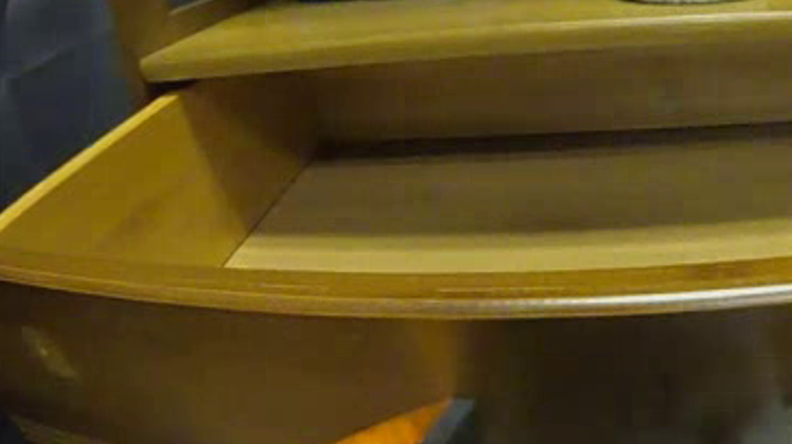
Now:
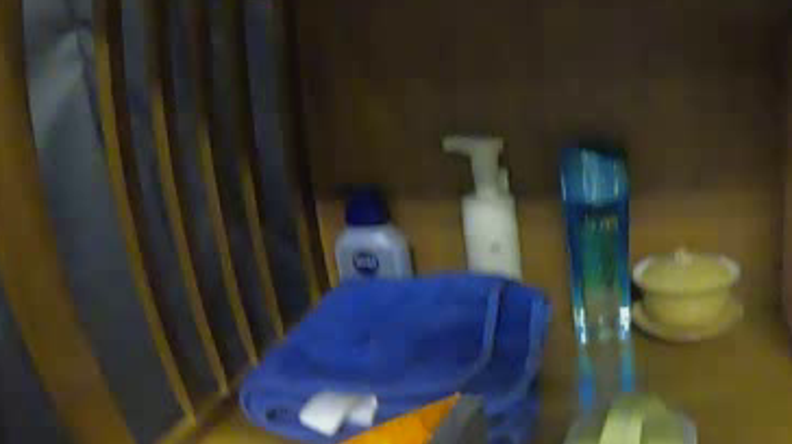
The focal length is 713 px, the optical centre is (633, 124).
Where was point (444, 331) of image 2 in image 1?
out of view
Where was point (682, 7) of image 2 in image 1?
out of view
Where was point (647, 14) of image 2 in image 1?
out of view
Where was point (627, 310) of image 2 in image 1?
out of view
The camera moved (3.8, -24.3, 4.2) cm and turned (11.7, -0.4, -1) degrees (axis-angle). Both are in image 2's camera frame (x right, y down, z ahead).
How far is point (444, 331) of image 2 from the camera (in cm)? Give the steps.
In image 1: out of view, so can't triangulate
Depth ≈ 41.9 cm
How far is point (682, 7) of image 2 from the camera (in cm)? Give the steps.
In image 1: out of view, so can't triangulate
Depth ≈ 57.3 cm
